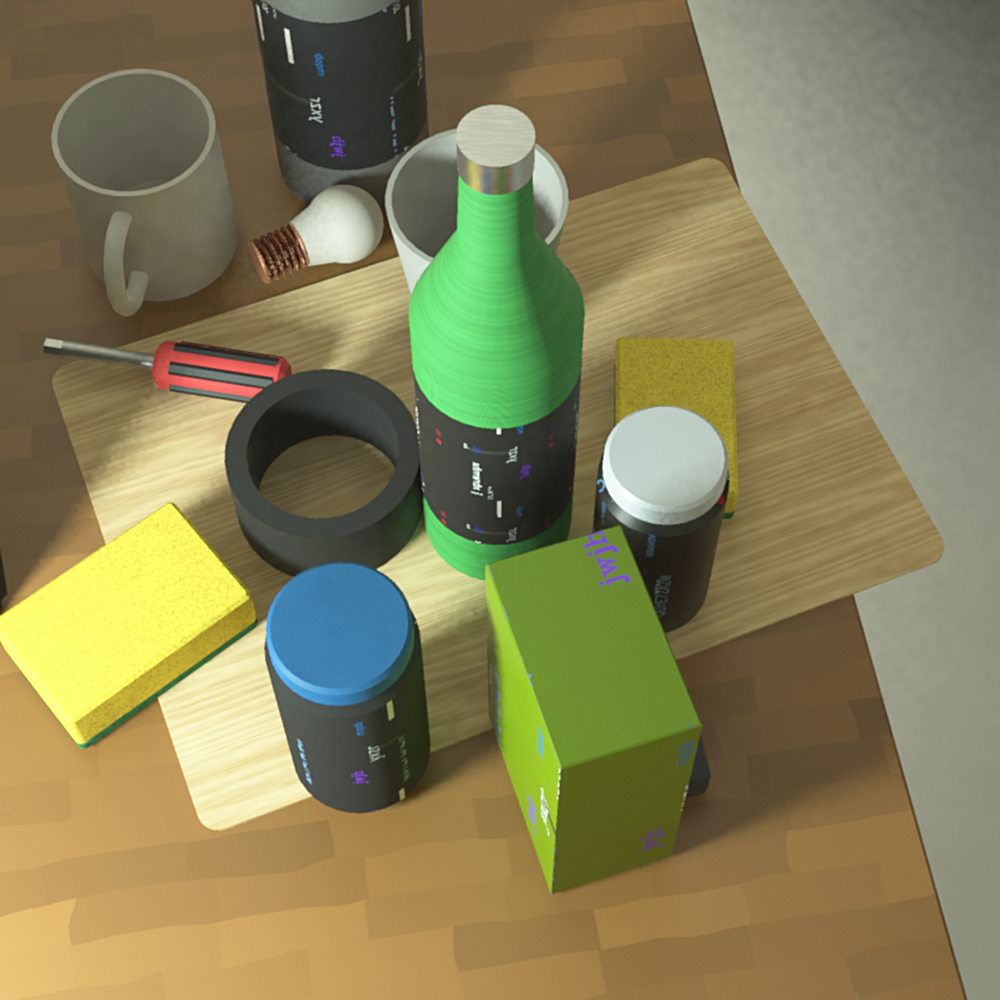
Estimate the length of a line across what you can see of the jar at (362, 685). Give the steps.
Real size: about 6.5 cm
Endpoints: (275, 695), (424, 679)
Apparent size = sqrt((424 - 275)^2 + (695 - 679)^2) = 150 px
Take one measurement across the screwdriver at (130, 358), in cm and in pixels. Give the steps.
Real size: about 12.9 cm
Endpoints: (43, 345), (274, 381)
Apparent size = sqrt((274 - 43)^2 + (381 - 345)^2) = 234 px
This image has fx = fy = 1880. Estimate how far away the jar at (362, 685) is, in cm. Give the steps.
Distance from the camera = focal length * real size / apparent size = 1880 * 6.5 / 150 = 81.5 cm
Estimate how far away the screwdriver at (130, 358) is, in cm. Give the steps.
Distance from the camera = focal length * real size / apparent size = 1880 * 12.9 / 234 = 103.6 cm
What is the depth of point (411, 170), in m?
0.958
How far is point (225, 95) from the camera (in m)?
1.115
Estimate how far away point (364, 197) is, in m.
1.027
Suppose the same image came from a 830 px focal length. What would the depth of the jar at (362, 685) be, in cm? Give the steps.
Distance from the camera = focal length * real size / apparent size = 830 * 6.5 / 150 = 36.0 cm
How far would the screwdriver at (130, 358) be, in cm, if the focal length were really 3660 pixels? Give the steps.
Distance from the camera = focal length * real size / apparent size = 3660 * 12.9 / 234 = 201.8 cm
